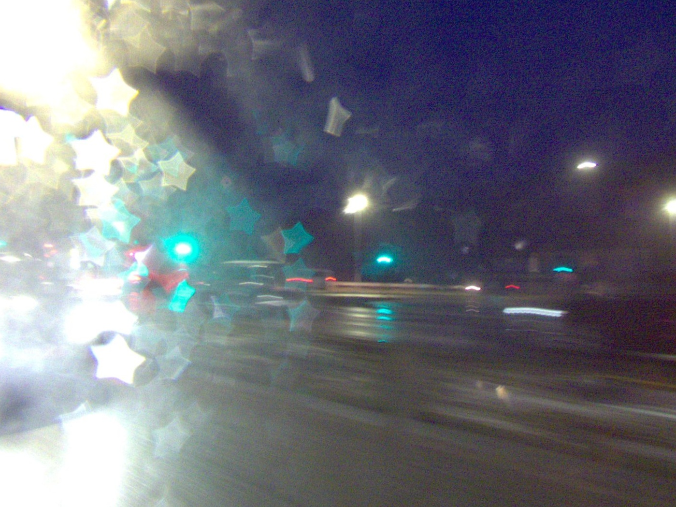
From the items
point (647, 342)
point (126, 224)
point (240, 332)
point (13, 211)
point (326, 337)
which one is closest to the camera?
point (647, 342)

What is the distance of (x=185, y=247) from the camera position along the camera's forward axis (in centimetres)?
2781

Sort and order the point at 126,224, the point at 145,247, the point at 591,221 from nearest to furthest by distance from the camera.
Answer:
the point at 126,224 < the point at 145,247 < the point at 591,221

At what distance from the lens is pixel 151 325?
39.0 feet

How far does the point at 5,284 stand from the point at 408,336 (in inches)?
302

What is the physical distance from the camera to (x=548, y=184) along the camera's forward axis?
102 feet

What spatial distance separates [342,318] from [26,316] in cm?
928

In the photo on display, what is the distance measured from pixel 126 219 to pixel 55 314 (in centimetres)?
506

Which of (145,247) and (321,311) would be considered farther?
(145,247)

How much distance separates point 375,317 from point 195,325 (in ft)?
18.4

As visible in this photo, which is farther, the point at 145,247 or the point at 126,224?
the point at 145,247

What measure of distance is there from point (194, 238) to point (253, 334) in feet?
64.5

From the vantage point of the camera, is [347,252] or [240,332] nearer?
[240,332]

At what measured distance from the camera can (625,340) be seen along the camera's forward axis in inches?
290

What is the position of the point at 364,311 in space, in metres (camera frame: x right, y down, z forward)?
(0.93, 2.01, 17.30)

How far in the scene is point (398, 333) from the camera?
10.8 m

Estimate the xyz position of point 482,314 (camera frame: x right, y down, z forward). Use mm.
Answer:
(4880, 2019, 16464)

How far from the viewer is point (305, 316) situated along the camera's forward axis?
48.3ft

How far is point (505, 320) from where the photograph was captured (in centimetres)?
1387

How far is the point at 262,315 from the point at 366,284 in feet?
124

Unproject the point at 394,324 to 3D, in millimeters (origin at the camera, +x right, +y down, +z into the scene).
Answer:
(1484, 1818, 12742)

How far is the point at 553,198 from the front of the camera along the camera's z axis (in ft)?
103

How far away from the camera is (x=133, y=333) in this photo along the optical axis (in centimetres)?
1004
